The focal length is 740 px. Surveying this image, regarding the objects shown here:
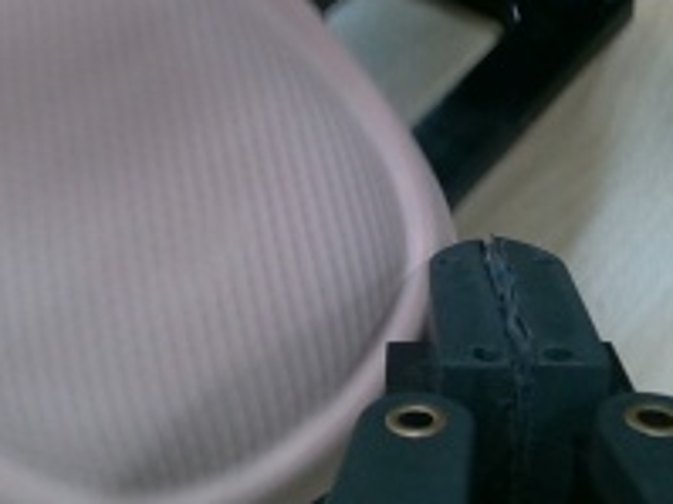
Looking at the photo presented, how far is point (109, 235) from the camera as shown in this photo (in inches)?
5.07

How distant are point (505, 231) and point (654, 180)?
0.052m

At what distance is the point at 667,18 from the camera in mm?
266

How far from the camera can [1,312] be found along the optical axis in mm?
122

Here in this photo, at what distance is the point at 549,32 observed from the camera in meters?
0.260

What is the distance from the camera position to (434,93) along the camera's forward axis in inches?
10.70

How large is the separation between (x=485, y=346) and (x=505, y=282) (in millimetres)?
19

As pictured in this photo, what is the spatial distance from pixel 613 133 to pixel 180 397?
0.196 m

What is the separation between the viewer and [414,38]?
0.949ft

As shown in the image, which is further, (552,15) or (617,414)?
(552,15)

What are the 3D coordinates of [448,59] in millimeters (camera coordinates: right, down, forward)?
(43, -74, 279)

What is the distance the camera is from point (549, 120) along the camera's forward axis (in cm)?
25.4

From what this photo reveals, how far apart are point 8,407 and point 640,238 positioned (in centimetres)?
18.1

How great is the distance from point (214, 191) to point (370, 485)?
0.201ft

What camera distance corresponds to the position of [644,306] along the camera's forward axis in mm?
211

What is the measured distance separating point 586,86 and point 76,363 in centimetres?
20.6

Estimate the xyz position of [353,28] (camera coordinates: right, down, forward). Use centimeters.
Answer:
(0.8, -9.1, 30.0)

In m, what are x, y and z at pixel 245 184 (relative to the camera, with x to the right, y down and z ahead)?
(-0.014, -0.010, 0.115)

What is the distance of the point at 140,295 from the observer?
0.373 ft

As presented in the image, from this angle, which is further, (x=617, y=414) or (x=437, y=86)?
(x=437, y=86)
